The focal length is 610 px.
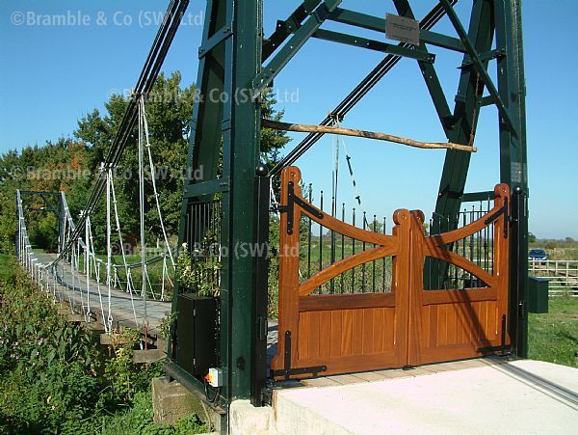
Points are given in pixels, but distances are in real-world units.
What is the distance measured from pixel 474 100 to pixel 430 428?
4.10m

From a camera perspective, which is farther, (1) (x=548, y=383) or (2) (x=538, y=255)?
(2) (x=538, y=255)

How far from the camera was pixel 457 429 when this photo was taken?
11.8 ft

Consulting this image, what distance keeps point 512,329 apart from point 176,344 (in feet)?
10.3

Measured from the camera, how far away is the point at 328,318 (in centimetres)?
473

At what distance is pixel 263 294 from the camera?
450 centimetres

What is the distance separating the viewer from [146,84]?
6324 millimetres

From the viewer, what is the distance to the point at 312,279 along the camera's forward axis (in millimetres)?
4656

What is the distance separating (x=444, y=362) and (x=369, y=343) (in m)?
0.87

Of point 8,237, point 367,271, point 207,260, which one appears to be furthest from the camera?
point 8,237

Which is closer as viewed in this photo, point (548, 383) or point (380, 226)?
point (548, 383)

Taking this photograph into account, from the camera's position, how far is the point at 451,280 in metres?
7.01

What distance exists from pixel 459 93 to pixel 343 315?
3.21m

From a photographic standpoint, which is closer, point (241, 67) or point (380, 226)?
point (241, 67)

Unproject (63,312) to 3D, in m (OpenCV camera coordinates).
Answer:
(-4.42, 1.87, 11.95)

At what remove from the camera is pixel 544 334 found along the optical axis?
11406mm

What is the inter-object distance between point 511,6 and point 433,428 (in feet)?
14.5

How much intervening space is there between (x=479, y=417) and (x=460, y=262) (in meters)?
1.84

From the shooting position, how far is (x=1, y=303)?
14922 millimetres

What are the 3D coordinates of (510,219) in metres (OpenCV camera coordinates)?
(2.10, 0.02, 5.79)

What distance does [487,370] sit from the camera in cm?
516

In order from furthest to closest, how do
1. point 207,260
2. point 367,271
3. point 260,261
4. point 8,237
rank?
point 8,237 > point 367,271 > point 207,260 > point 260,261

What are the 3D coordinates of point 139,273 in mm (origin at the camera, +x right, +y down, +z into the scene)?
(-5759, 2148, 23453)
